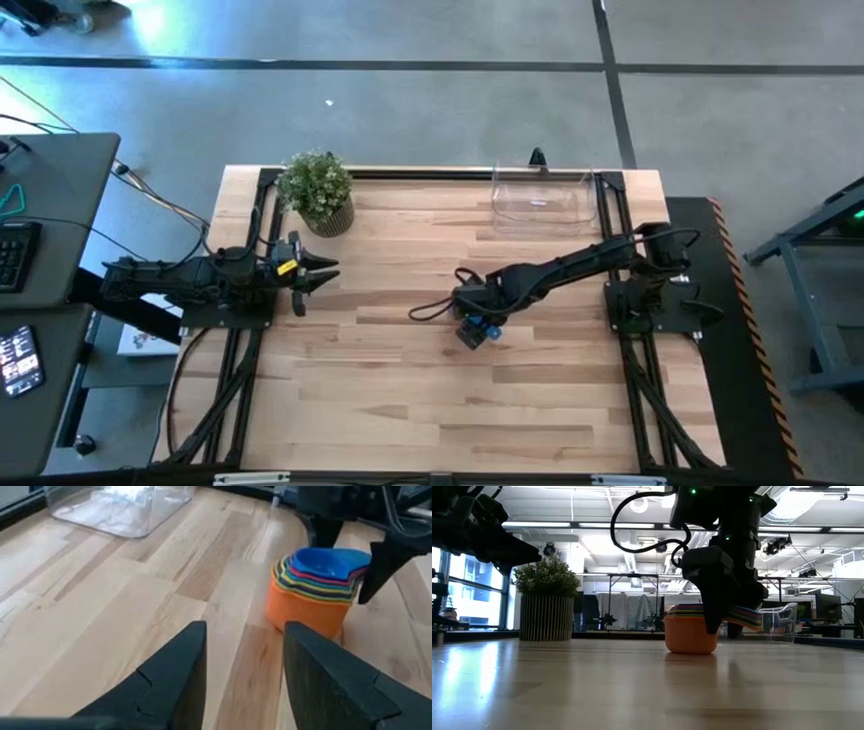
**Question:** Please report the distance between the lens and the point at (x=284, y=687).
**Answer:** roughly 34.0cm

**Question:** camera to the point at (x=174, y=590) distance pls
**Answer:** roughly 43.4cm

**Question:** Okay, how far behind the point at (x=308, y=594) does the point at (x=68, y=517) sit?
**Answer:** roughly 16.9cm

